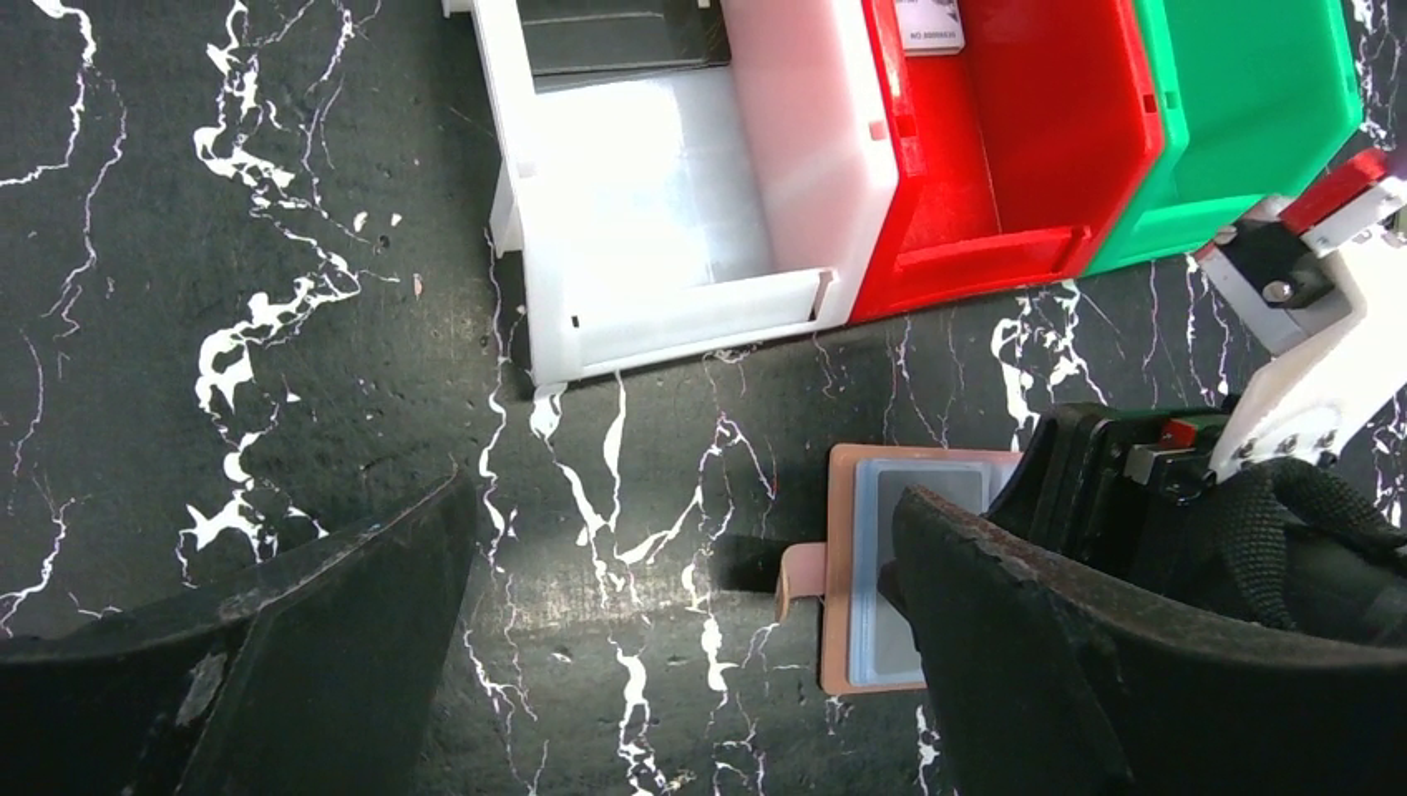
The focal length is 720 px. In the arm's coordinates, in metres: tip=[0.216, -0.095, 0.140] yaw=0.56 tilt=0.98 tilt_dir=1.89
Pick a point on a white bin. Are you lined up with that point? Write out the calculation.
White bin: at (696, 194)
Going straight down, the gripper lands at: (569, 471)
Gap right in the image ≈ 0.048 m
Gap up in the image ≈ 0.110 m
Image right, in the arm's axes = (cos(yaw), sin(yaw)) = (cos(0.56), sin(0.56)) = (0.847, 0.531)
Image up, in the arm's axes = (-sin(yaw), cos(yaw)) = (-0.531, 0.847)
Move = gap right · image right + gap up · image up = 0.048 · (0.847, 0.531) + 0.110 · (-0.531, 0.847) = (-0.018, 0.119) m
Target = tip + move = (0.216, -0.095) + (-0.018, 0.119) = (0.198, 0.024) m
Distance to move = √((-0.018)² + 0.119²) = 0.120 m
Lined up (within 0.02 m)? 0.120 ≥ 0.02, so no
